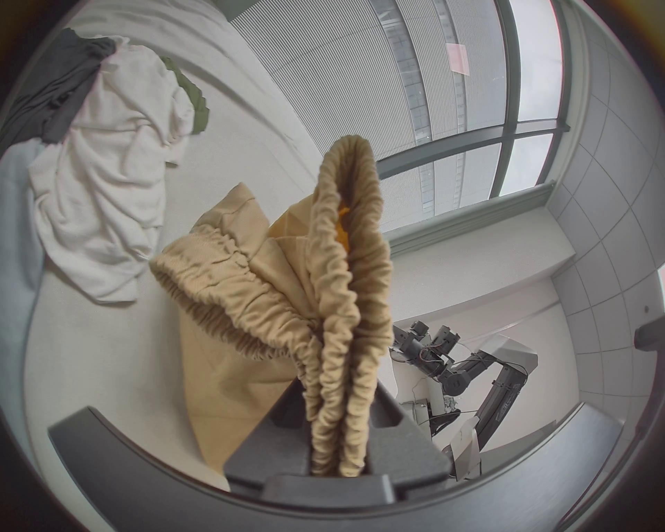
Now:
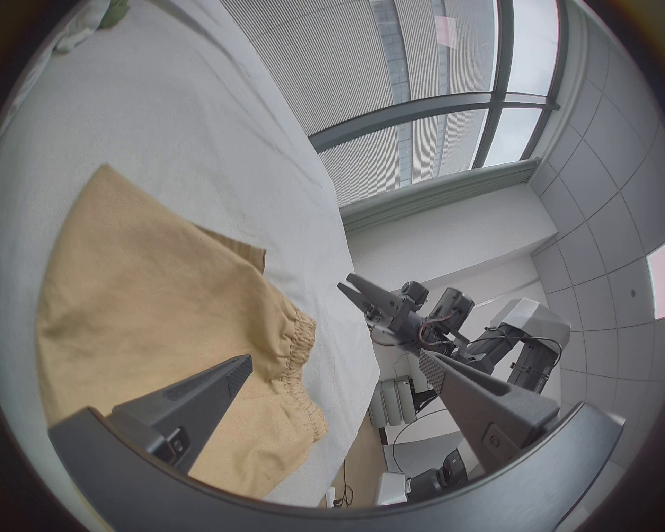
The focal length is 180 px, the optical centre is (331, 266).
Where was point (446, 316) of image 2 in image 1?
[439, 343]
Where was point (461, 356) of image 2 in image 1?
[447, 371]
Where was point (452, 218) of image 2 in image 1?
[473, 246]
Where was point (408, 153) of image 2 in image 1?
[430, 188]
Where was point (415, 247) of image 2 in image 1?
[437, 275]
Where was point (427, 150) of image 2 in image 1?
[447, 185]
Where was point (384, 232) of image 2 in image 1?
[408, 260]
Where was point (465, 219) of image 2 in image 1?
[485, 247]
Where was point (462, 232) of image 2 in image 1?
[482, 260]
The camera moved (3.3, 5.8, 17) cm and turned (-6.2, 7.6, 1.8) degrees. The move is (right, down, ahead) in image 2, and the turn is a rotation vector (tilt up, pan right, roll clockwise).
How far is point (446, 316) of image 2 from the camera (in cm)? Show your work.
In image 1: (439, 343)
Lens distortion: too large to triangulate
Estimated depth ≈ 24.4 cm
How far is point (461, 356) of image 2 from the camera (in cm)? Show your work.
In image 1: (447, 371)
Lens distortion: too large to triangulate
Estimated depth ≈ 21.5 cm
